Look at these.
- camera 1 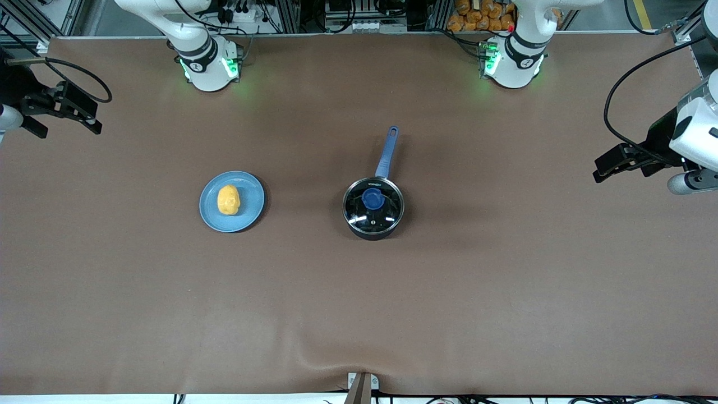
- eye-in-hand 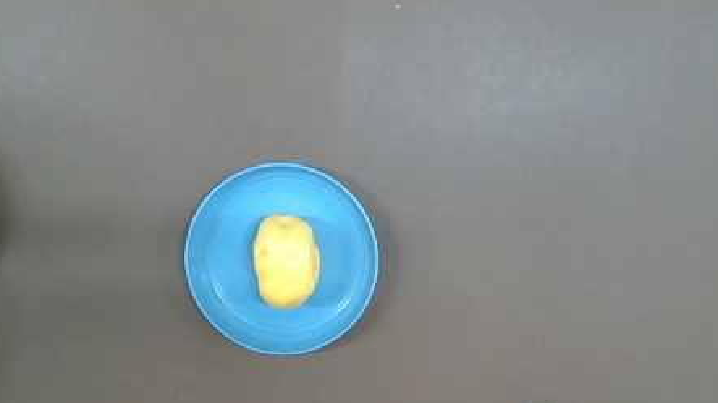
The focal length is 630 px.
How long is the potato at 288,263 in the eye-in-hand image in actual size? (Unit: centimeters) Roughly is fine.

9 cm

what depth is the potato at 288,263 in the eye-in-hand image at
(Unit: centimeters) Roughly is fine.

61 cm

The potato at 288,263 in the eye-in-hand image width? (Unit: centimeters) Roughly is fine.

6 cm

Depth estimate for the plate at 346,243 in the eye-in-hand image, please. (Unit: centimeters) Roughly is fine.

65 cm

